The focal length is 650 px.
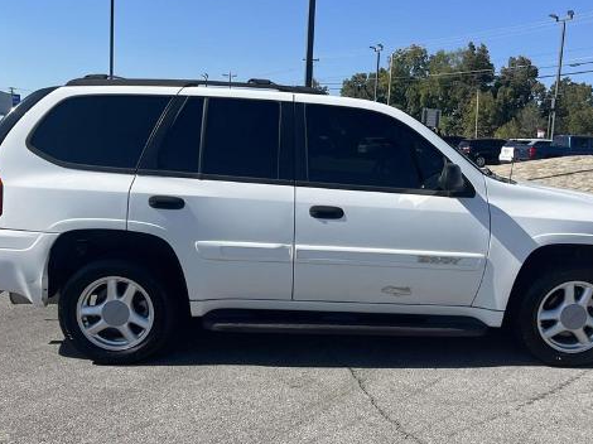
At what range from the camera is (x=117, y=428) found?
11.8 ft

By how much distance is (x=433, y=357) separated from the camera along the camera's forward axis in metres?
4.76

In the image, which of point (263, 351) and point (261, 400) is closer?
point (261, 400)

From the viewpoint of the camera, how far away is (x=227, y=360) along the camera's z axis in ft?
15.3

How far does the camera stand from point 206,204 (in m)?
4.33

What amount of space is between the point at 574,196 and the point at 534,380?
1.38 meters

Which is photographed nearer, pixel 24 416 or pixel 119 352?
pixel 24 416

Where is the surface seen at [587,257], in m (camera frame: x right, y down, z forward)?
(2.08, 0.26, 4.60)

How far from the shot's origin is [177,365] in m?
4.54

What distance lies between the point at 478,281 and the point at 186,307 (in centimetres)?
205

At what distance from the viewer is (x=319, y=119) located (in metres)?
4.55

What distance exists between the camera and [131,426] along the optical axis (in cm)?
361

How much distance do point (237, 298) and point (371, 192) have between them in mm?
1171

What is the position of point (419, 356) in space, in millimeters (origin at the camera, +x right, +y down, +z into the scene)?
(910, 993, 4774)

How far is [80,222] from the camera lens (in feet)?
14.2

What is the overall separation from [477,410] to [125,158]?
2.80m

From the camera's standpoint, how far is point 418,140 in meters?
4.52

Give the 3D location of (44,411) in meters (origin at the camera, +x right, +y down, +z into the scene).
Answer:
(-1.45, 1.10, 3.77)

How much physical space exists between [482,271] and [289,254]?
4.34 feet

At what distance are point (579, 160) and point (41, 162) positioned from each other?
1671cm
